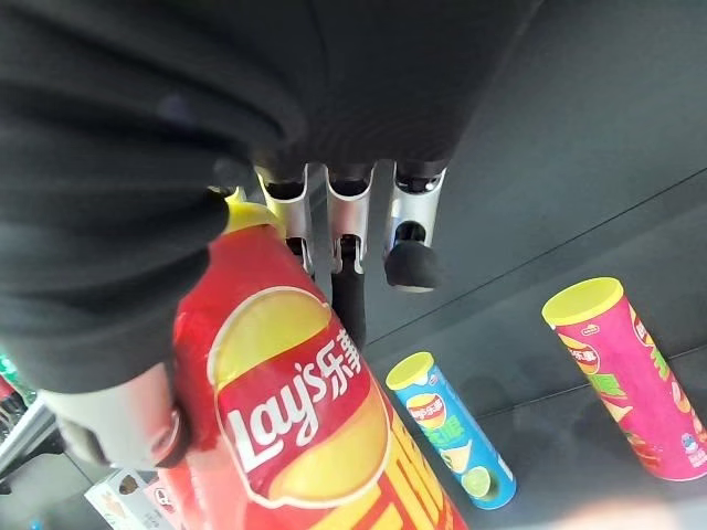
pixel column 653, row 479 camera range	364 millimeters
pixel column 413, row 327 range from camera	630 millimeters
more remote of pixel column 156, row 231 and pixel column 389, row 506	pixel column 389, row 506
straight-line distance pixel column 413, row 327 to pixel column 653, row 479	354 millimeters
